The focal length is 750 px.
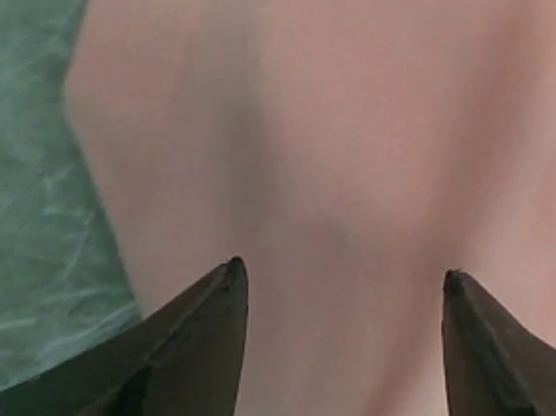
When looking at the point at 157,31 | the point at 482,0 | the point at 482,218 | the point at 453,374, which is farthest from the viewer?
the point at 482,218

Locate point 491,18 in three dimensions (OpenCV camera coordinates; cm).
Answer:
(5.9, -5.3, 20.1)

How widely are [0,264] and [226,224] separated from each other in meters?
0.054

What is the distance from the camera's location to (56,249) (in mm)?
188

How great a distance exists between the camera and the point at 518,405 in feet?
0.261

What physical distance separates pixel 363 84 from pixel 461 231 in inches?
2.28

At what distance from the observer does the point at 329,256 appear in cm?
21.2

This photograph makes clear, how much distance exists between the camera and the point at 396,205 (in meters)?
0.213

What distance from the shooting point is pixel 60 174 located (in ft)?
0.598

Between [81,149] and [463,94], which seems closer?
[81,149]

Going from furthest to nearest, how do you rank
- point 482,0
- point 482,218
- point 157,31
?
point 482,218
point 482,0
point 157,31

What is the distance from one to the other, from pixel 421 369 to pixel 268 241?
0.235 ft

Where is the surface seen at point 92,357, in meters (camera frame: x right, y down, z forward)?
(-0.023, 0.019, 0.100)

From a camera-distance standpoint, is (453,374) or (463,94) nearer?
(453,374)

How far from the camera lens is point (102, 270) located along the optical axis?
193 millimetres

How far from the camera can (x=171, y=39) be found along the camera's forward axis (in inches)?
7.04

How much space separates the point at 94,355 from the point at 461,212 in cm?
14.4

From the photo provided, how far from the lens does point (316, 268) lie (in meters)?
0.212

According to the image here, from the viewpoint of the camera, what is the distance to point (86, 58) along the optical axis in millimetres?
175

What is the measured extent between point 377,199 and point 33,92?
0.304ft

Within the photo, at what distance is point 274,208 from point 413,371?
7.6 centimetres

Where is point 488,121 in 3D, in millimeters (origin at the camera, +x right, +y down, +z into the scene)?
(61, -25, 212)

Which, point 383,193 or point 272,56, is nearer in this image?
point 272,56
